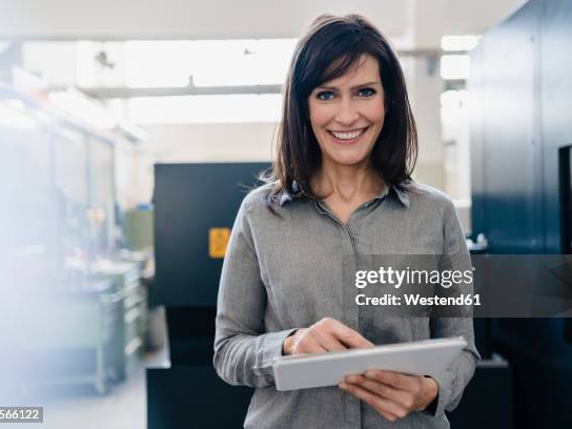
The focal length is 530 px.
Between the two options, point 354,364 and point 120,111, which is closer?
point 354,364

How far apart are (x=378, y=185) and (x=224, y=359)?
491 millimetres

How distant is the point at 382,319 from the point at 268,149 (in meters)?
9.56

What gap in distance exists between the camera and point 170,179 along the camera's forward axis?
1.98m

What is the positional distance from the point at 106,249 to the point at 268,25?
365cm

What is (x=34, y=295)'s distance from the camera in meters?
3.98

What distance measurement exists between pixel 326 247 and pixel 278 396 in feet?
1.03

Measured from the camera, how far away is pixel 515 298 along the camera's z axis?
6.13 feet

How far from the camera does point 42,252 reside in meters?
4.32

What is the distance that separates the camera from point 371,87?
3.47 feet

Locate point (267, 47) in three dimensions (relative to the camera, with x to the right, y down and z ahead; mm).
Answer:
(-151, -1363, 4300)

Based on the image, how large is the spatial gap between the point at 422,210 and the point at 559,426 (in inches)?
50.1

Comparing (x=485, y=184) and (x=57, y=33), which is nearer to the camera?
(x=485, y=184)

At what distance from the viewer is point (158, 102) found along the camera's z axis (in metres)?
10.0

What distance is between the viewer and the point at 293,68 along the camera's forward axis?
107 cm

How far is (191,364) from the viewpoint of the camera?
2.10 meters

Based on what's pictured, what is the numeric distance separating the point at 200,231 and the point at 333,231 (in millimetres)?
1014

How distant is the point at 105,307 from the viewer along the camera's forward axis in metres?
4.22

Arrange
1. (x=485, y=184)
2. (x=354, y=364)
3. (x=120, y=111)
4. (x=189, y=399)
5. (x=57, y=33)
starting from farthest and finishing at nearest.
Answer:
(x=120, y=111), (x=57, y=33), (x=485, y=184), (x=189, y=399), (x=354, y=364)

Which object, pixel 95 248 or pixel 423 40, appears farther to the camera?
pixel 95 248

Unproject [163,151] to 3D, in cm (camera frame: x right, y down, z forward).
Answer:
(-244, -124, 1045)

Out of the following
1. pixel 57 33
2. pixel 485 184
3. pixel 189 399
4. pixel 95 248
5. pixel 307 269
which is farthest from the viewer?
pixel 95 248

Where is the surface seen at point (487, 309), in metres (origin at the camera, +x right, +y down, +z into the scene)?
(0.66, 0.31, 1.73)
